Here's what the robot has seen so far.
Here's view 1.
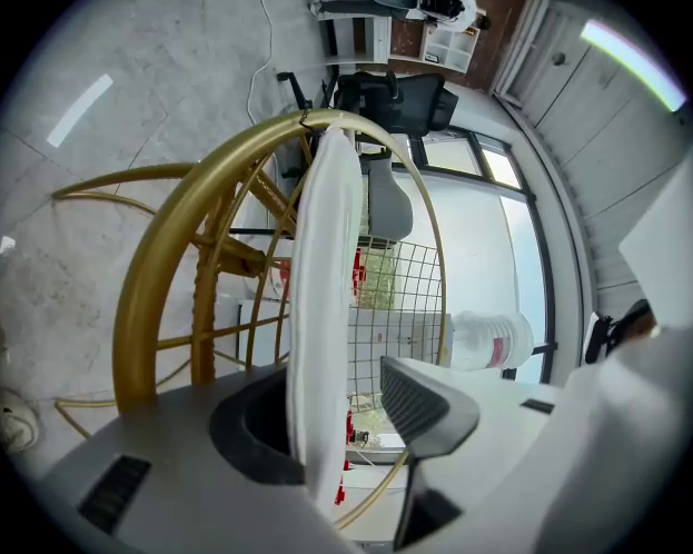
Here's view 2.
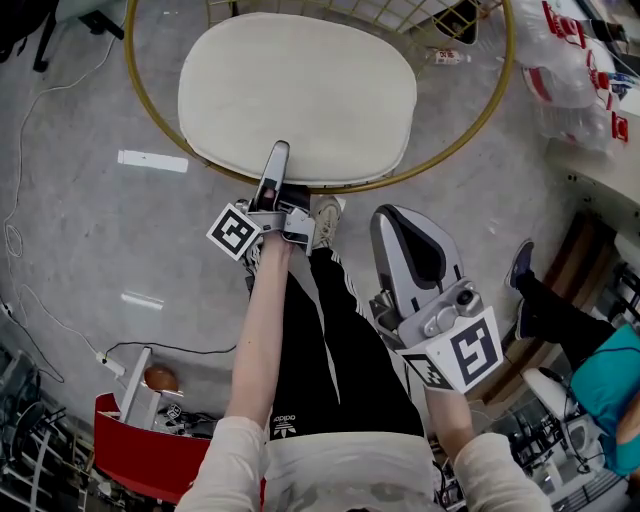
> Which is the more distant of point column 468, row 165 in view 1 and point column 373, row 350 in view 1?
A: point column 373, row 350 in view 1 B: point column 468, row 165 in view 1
B
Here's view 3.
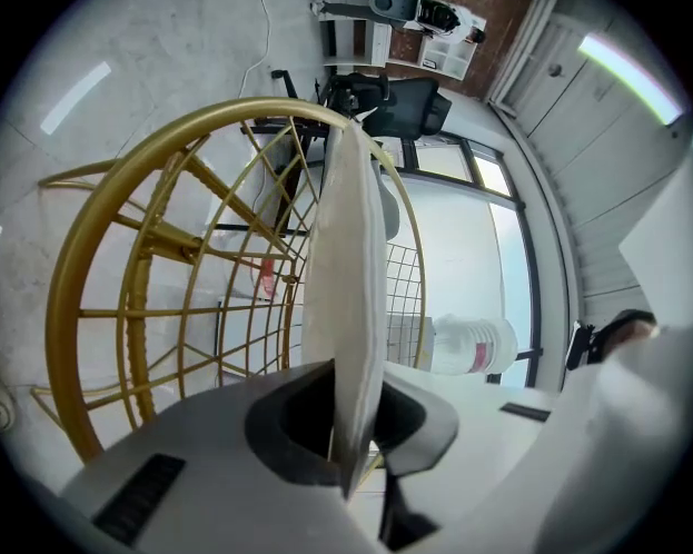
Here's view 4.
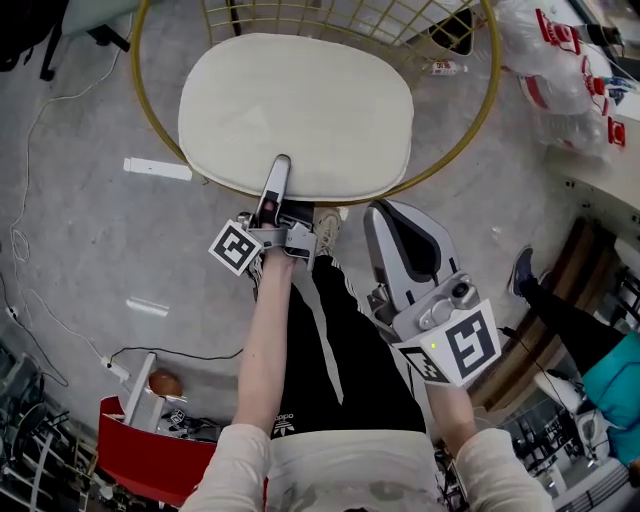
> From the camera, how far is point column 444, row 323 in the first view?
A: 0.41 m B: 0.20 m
A
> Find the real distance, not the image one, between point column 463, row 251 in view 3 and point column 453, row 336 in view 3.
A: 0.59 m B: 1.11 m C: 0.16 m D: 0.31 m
B
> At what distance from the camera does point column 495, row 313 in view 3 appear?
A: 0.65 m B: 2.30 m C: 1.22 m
C
